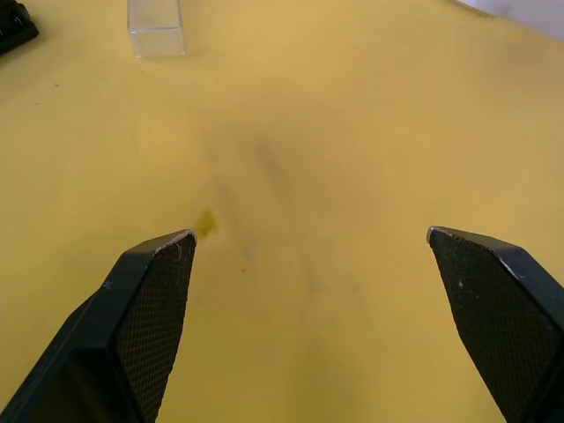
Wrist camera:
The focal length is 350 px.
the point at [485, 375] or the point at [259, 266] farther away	The point at [259, 266].
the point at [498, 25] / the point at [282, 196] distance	31.5 centimetres.
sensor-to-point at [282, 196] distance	19.7 centimetres.
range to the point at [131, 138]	20.3 centimetres.
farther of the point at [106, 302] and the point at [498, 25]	The point at [498, 25].
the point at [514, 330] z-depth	6.7 centimetres.
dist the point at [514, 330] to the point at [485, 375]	1.6 centimetres.
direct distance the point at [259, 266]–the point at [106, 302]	11.3 centimetres.
